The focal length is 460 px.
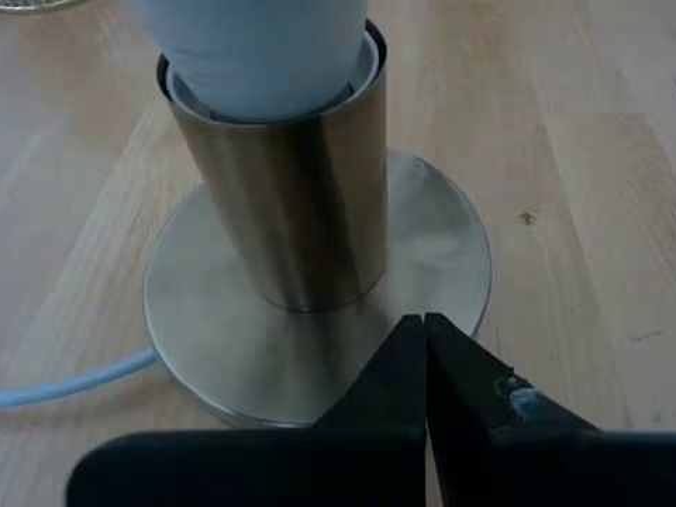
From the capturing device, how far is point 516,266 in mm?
143

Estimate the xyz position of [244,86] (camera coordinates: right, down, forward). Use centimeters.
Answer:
(-1.5, -2.7, 7.5)

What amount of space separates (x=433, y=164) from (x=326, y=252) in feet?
0.280

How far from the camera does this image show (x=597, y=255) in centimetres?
14.2

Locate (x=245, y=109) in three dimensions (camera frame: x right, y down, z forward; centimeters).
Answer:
(-1.5, -2.4, 7.9)

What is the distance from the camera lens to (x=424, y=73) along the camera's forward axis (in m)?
0.210

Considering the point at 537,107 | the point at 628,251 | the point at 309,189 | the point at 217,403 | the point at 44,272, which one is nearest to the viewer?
the point at 309,189

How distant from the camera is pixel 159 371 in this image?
0.133 meters

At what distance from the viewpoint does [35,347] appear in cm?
14.6

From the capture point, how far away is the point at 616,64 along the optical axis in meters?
0.202

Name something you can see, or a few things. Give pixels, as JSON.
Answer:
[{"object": "thin white cord", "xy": [34, 392]}]

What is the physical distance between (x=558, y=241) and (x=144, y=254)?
0.464ft

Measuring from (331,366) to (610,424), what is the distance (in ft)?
0.243

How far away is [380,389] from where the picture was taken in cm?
6.8

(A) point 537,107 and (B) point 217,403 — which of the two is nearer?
(B) point 217,403

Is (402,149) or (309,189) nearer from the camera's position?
(309,189)

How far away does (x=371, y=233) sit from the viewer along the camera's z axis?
0.373ft

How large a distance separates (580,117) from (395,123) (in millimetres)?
79
